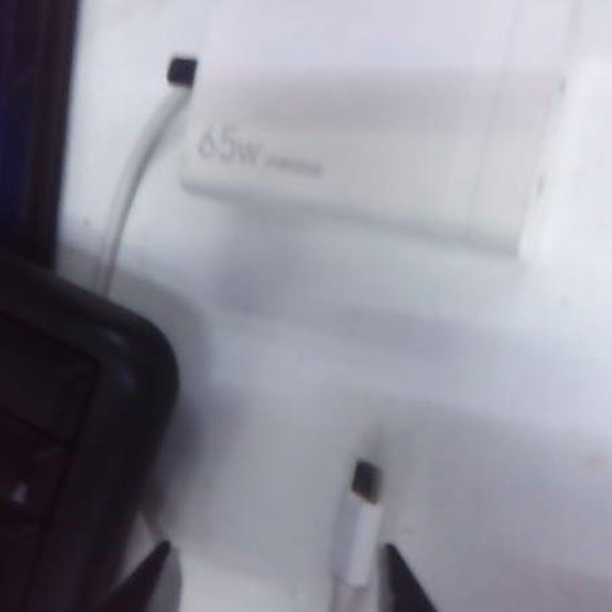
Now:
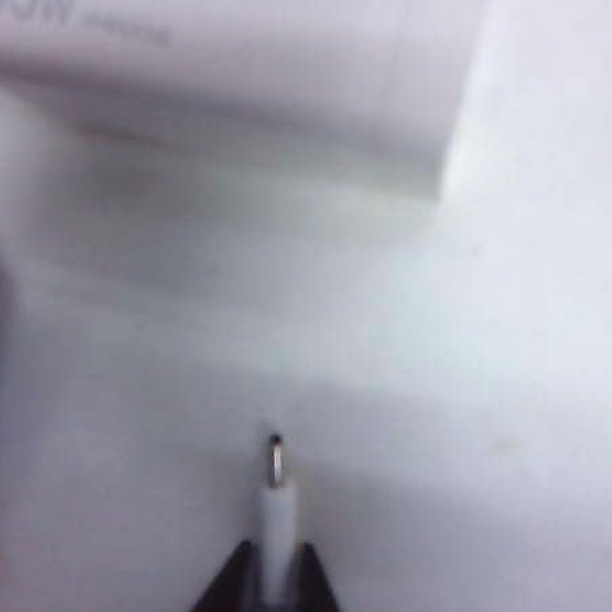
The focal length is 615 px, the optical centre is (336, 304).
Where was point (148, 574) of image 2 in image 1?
[310, 545]
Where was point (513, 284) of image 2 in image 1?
[594, 329]
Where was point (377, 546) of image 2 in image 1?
[485, 535]
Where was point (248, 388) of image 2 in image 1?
[381, 407]
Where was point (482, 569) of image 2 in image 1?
[572, 560]
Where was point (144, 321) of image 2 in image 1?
[304, 355]
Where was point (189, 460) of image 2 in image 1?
[338, 461]
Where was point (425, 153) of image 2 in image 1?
[504, 243]
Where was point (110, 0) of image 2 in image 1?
[282, 147]
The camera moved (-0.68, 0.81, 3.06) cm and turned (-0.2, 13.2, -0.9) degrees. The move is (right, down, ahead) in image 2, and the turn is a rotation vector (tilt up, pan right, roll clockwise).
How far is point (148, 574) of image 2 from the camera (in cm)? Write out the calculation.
Same point in image 1: (310, 545)
Lens distortion: small
With the camera's turn undone = (310, 545) rotated by (0.2, -13.2, 0.9) degrees = (160, 550)
Disparity in y = 550 - 574 = -24 px
Pixels from centre = 550 - 304 = 246 px
Depth = (focal length * move down - pixels from centre * move ahead) / disparity = (615 * 0.81 - 246 * 3.06) / (-24) = (498.15 - 752.76) / (-24) = -254.61 / (-24) = 10.6 cm
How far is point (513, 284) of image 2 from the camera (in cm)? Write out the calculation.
Same point in image 1: (594, 329)
Lens distortion: small
With the camera's turn undone = (594, 329) rotated by (0.2, -13.2, 0.9) degrees = (439, 328)
Disparity in x = 439 - 513 = -74 px
Pixels from centre = 439 - 336 = 103 px
Depth = (focal length * move right - pixels from centre * move ahead) / disparity = (615 * (-0.68) - 103 * 3.06) / (-74) = (-418.2 - 315.18) / (-74) = -733.38 / (-74) = 9.9 cm
